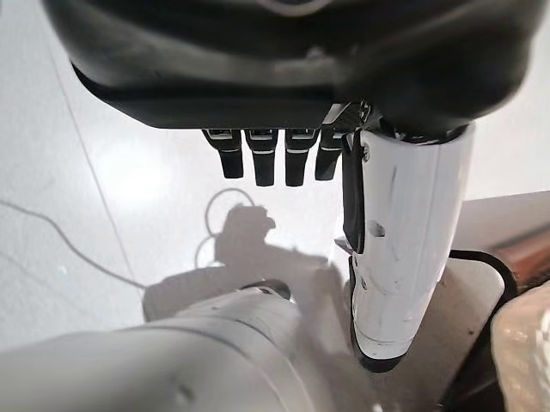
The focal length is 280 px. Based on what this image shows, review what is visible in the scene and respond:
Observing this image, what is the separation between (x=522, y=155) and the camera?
67.7 centimetres

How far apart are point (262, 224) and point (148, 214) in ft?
0.733

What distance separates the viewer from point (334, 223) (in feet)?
1.909

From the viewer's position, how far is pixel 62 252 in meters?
0.516

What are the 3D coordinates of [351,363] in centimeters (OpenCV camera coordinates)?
(12.9, 30.6, 52.6)

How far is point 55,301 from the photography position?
0.497m

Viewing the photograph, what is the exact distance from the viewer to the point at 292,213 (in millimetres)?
579

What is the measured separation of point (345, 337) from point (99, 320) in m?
0.449

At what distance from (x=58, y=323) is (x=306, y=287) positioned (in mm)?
446

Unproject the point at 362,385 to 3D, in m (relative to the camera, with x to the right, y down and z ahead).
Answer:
(0.149, 0.344, 0.520)

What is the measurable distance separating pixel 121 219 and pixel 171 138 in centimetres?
18.9

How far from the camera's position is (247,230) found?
22.07 inches

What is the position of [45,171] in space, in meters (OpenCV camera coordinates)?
(-0.461, -0.058, 0.546)

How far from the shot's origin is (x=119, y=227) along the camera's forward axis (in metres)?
0.536

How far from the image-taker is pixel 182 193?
22.19 inches

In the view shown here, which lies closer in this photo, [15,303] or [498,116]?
[15,303]

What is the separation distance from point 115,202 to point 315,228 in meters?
0.398

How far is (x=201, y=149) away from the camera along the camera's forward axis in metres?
0.589

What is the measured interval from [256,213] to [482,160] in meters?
0.547
